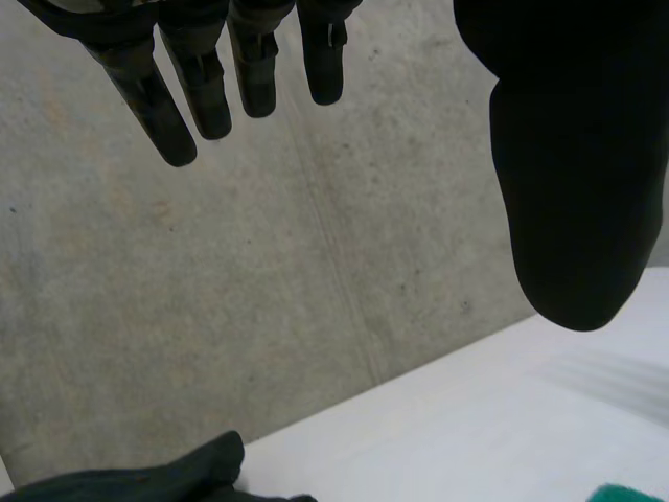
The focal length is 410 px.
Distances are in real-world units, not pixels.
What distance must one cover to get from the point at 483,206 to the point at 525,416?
1.355 ft

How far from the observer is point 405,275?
74.3 cm

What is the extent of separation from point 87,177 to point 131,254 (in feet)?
0.428

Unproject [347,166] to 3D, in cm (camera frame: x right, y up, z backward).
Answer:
(2.1, 15.2, -71.4)

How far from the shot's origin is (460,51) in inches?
30.38

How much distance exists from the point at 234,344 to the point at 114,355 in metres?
0.178

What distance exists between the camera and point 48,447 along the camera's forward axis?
0.596 meters

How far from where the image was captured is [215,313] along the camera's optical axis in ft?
2.155

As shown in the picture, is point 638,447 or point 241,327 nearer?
point 638,447

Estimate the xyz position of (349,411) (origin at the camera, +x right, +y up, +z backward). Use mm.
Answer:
(23, -254, -662)

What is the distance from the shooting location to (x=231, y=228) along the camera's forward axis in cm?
66.3

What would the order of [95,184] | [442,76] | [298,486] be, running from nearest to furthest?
[298,486] < [95,184] < [442,76]

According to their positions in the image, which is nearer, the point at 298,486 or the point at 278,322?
the point at 298,486

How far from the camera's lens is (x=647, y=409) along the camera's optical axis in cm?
43.9

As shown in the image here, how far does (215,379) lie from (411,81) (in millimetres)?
619

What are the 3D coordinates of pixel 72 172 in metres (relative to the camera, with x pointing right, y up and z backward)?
(-0.389, 0.122, -0.602)

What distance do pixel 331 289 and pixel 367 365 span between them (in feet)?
0.495

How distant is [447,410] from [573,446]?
173mm

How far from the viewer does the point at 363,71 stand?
0.722m

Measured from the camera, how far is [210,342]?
2.148 feet

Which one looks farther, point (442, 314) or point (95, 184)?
point (442, 314)

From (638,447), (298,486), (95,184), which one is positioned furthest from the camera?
(95,184)

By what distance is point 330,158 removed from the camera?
0.707m
